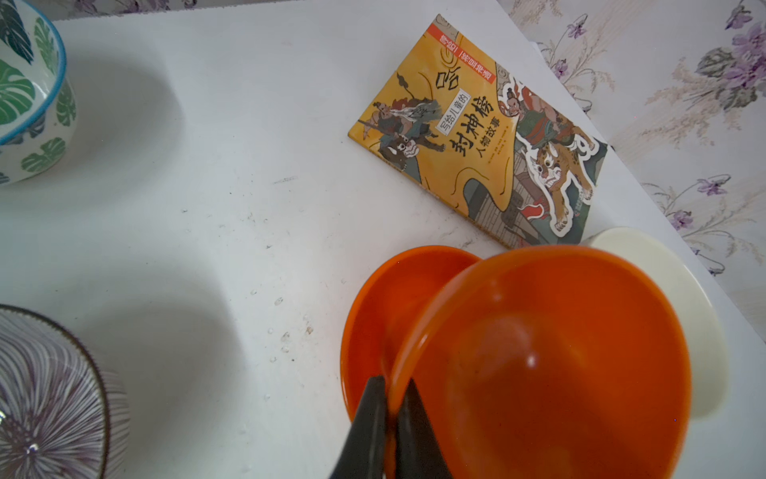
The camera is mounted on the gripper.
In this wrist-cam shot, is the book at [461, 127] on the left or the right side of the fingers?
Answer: Right, I think.
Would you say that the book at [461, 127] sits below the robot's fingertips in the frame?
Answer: No.
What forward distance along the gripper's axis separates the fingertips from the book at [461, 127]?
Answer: About 21.8 cm, forward only.
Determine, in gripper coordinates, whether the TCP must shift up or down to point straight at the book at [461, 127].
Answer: It's up in the gripper's frame.
